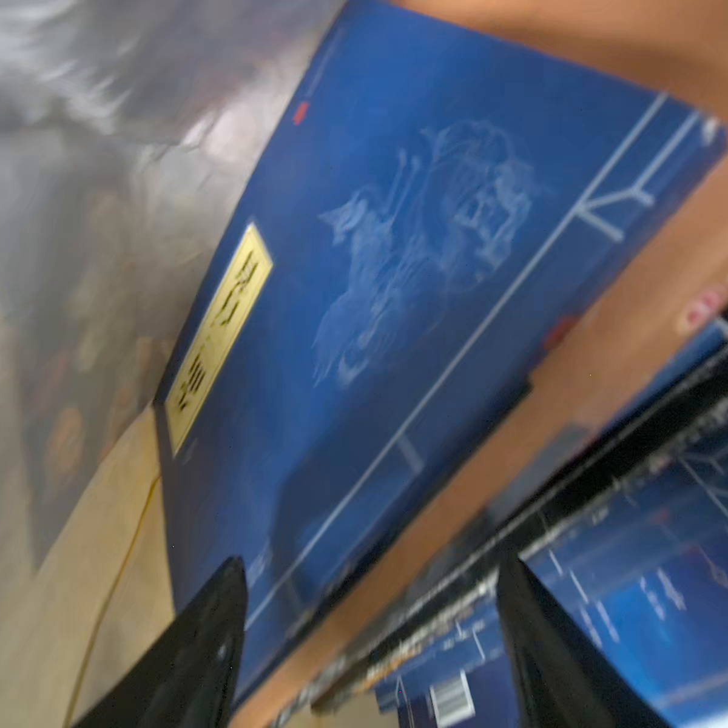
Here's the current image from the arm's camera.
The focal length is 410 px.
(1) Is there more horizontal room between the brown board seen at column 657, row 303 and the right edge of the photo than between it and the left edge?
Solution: no
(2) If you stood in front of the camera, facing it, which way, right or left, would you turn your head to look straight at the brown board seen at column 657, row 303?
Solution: left
